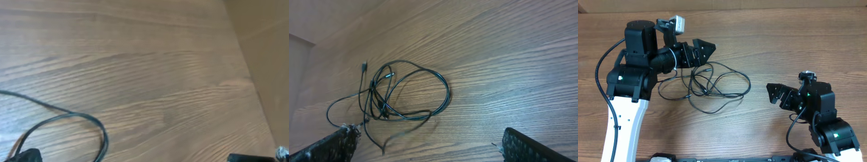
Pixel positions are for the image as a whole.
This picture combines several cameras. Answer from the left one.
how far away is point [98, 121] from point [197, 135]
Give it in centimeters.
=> 29.2 cm.
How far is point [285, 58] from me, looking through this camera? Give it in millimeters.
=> 833 mm.
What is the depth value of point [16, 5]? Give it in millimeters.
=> 451 mm.
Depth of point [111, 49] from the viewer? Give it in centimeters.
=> 55.2 cm.
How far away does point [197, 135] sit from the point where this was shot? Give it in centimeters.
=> 64.2 cm.
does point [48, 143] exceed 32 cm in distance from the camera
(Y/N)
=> Y.
